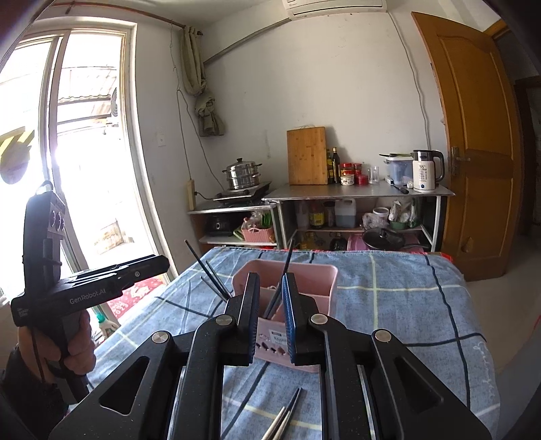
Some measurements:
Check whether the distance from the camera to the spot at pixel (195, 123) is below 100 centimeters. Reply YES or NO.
NO
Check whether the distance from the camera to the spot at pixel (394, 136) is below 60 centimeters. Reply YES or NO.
NO
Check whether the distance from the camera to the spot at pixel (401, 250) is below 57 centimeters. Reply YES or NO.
NO
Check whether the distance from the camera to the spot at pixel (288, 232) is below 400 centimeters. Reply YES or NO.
YES
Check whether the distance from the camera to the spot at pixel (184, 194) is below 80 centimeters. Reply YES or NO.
NO
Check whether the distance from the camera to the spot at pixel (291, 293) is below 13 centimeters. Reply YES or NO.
YES
